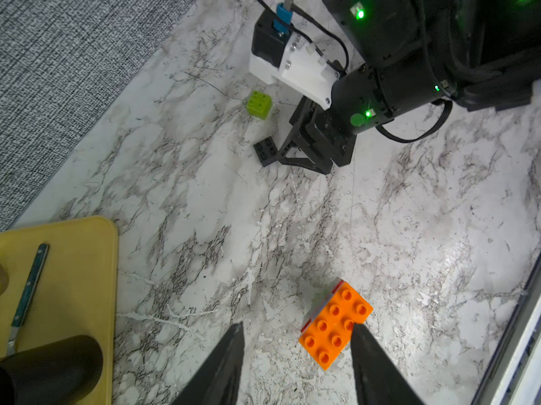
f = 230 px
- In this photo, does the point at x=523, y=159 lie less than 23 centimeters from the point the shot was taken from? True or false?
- false
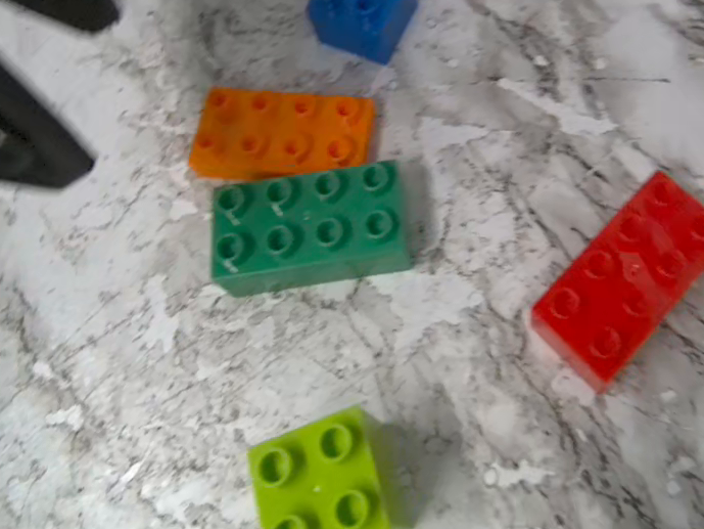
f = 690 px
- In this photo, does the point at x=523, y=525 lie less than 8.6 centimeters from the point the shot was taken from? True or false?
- false
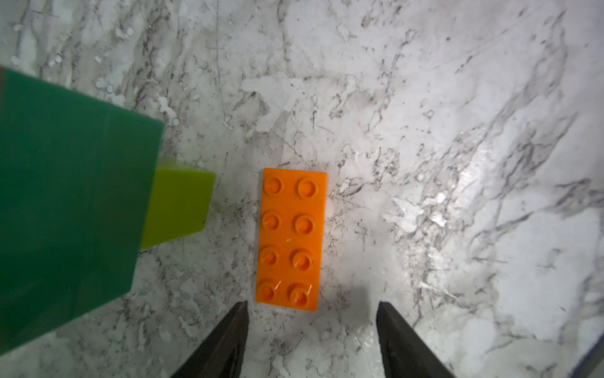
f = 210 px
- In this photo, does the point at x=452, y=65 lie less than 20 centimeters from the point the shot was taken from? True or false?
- true
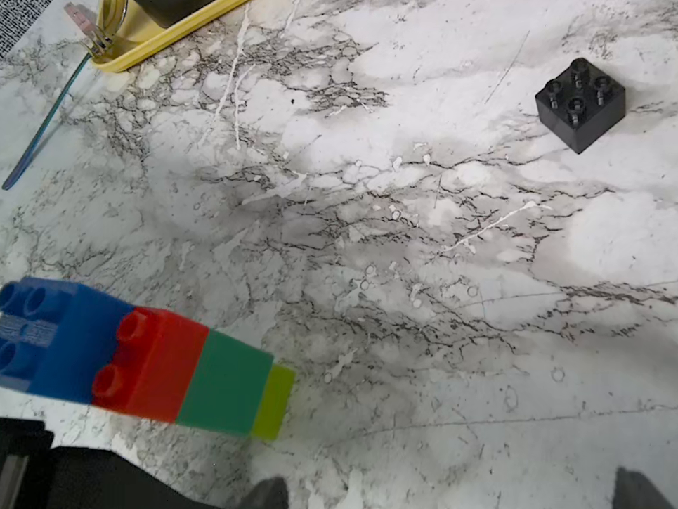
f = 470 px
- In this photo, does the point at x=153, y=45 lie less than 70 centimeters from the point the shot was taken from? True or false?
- true
